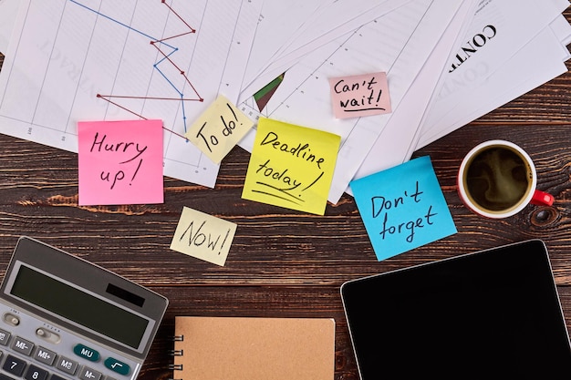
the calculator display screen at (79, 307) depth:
74 centimetres
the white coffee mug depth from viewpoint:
77 centimetres
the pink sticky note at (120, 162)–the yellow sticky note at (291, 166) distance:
15 centimetres
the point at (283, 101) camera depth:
79 centimetres
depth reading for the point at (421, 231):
80 centimetres
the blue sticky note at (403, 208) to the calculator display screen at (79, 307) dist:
30 centimetres
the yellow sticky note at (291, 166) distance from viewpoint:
79 centimetres
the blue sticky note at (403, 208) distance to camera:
80 centimetres
